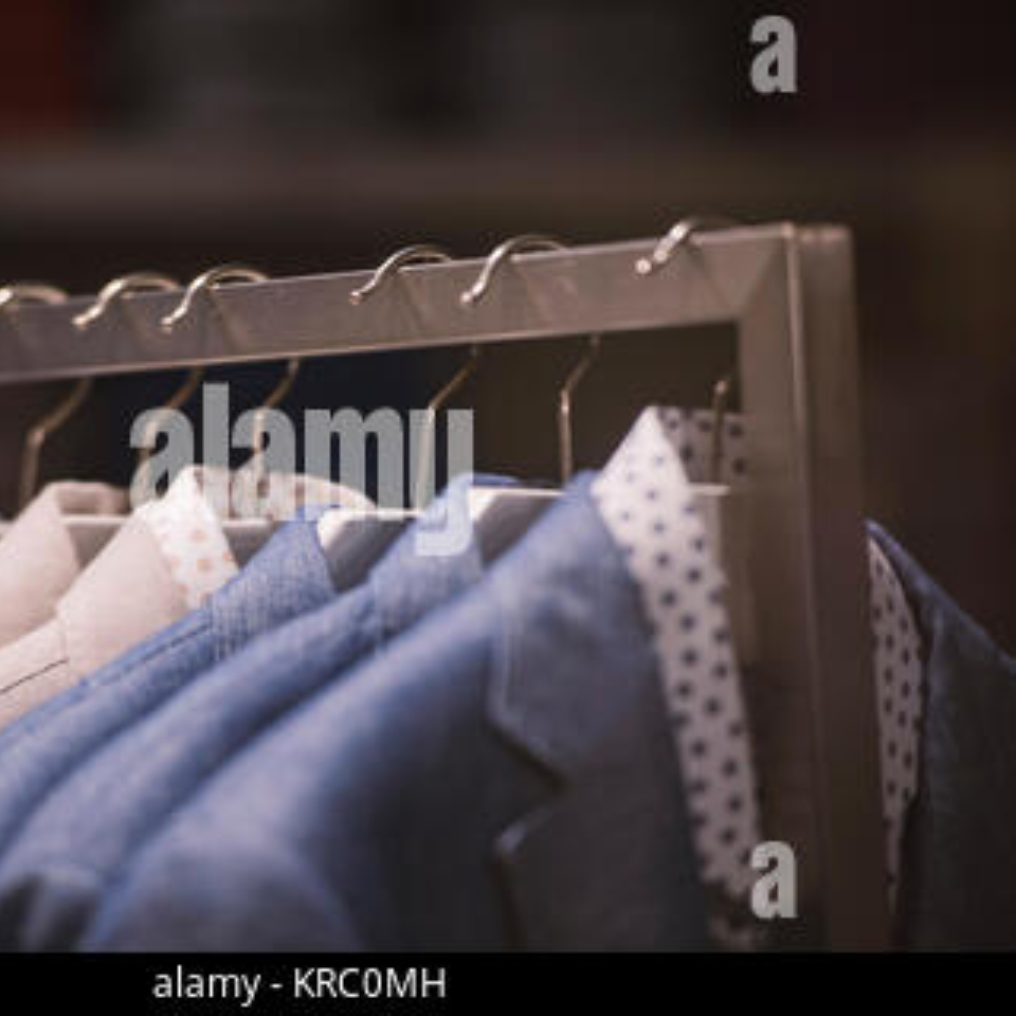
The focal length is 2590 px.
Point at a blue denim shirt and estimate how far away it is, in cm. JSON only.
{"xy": [452, 788], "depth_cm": 99.0}
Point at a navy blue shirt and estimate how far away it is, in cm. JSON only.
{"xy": [188, 750], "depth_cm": 99.8}
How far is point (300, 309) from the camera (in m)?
1.170
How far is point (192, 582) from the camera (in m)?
1.163
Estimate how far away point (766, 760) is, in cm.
107.4
